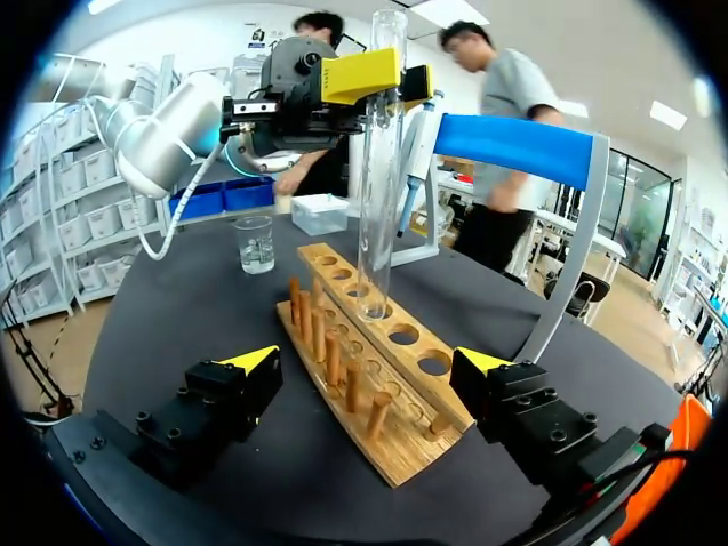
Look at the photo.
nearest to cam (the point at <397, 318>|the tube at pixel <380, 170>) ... The tube at pixel <380, 170>
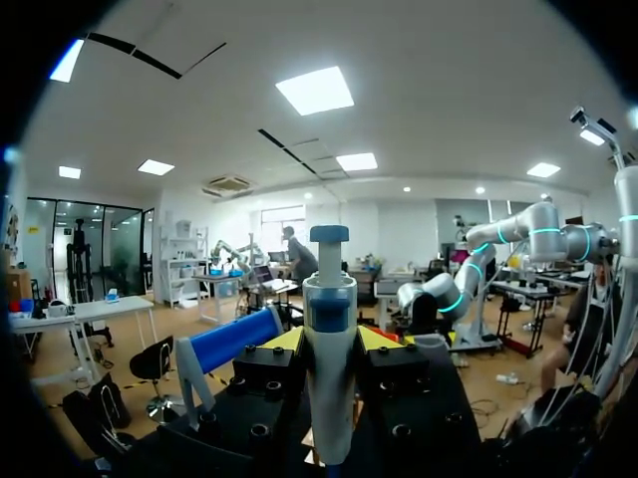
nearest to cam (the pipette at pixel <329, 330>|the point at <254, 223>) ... The pipette at pixel <329, 330>
